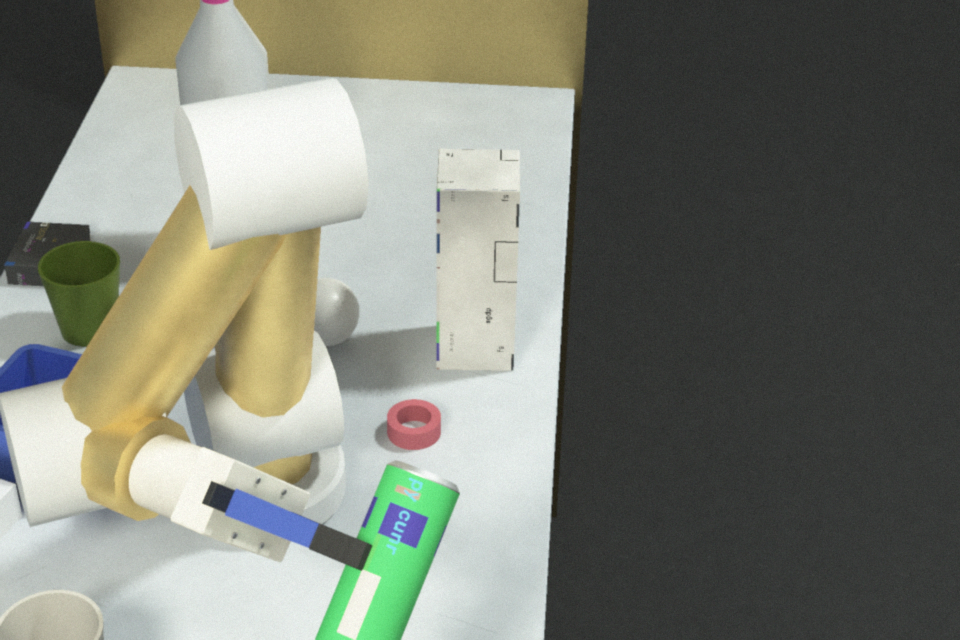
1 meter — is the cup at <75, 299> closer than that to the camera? no
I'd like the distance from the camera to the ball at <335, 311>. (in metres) 1.57 meters
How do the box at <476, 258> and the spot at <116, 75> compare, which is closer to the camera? the box at <476, 258>
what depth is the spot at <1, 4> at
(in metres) 3.80 meters
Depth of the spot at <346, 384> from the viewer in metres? 1.57 meters
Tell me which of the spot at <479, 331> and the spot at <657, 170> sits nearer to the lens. the spot at <479, 331>
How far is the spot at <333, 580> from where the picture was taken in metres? 1.36 meters
